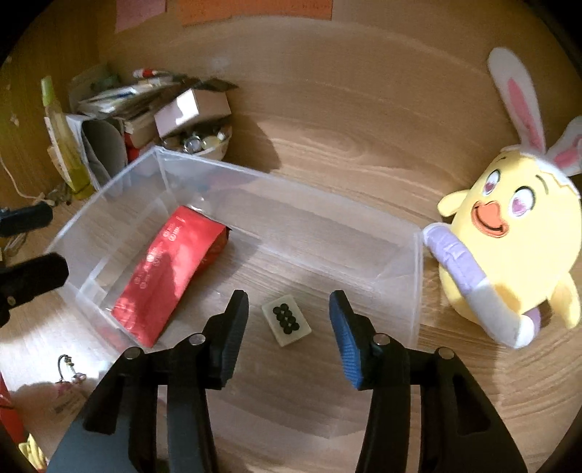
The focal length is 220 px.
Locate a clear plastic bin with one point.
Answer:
[415,262]

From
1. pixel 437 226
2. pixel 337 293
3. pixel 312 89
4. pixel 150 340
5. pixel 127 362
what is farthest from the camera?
pixel 312 89

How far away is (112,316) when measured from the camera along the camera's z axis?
0.148 meters

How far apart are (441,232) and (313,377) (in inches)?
6.35

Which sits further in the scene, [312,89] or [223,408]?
[312,89]

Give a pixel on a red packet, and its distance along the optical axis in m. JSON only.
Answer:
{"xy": [171, 280], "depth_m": 0.167}

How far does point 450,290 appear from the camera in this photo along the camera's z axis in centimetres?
16.3

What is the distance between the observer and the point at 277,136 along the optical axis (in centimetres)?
27.2

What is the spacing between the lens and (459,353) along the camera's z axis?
6.05 inches

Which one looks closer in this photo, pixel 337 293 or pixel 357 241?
pixel 337 293

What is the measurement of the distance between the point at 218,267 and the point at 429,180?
26.1cm

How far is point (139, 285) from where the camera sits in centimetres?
16.3

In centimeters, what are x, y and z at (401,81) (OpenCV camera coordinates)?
(11.8, -16.6, 16.5)

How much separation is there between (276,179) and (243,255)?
0.082 metres

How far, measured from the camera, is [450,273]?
0.142 metres

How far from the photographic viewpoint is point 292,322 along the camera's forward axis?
0.502 feet

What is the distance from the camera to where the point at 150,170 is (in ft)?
0.627

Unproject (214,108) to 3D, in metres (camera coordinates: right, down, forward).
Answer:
(-0.088, -0.161, 0.227)

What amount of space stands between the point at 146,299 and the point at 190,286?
0.138 feet
